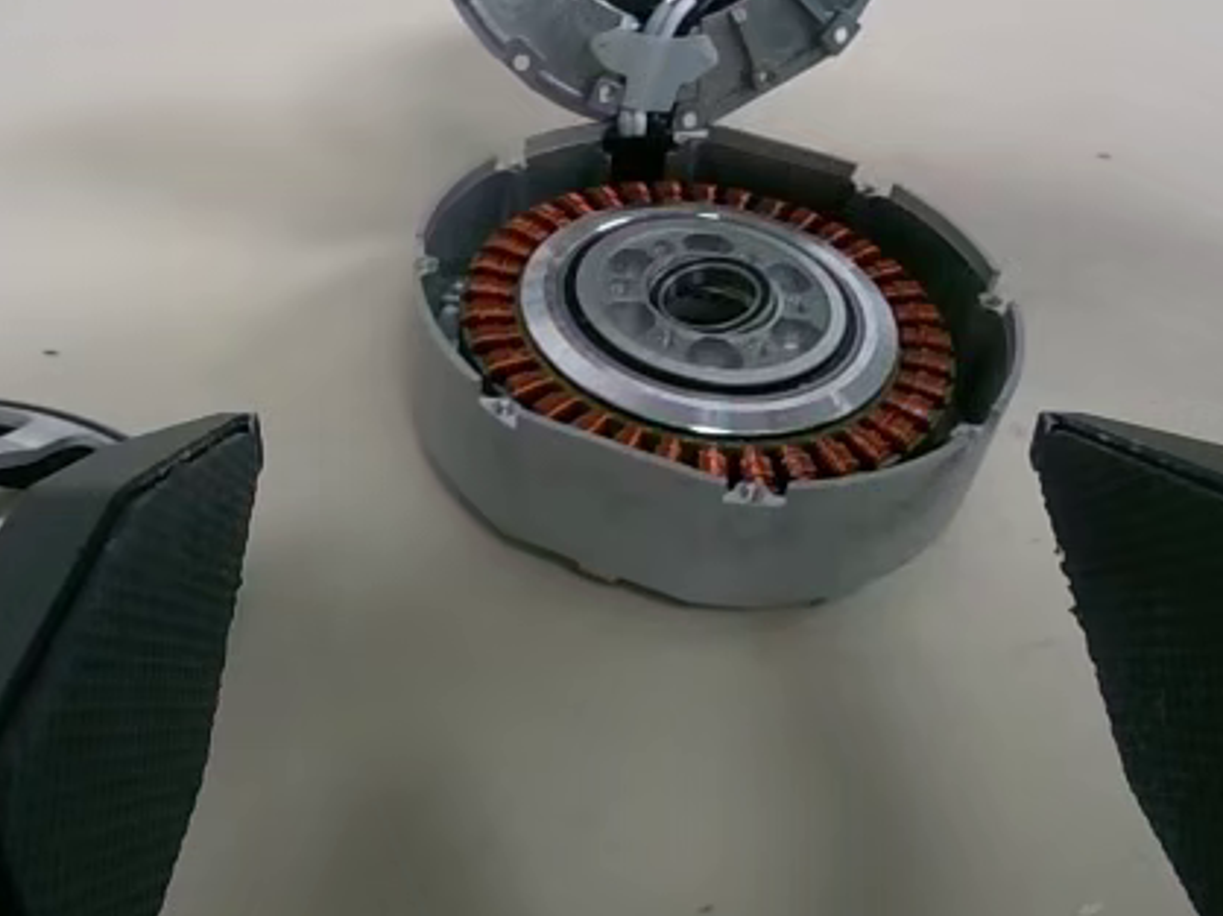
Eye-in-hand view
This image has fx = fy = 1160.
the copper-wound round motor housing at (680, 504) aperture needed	0.09 m
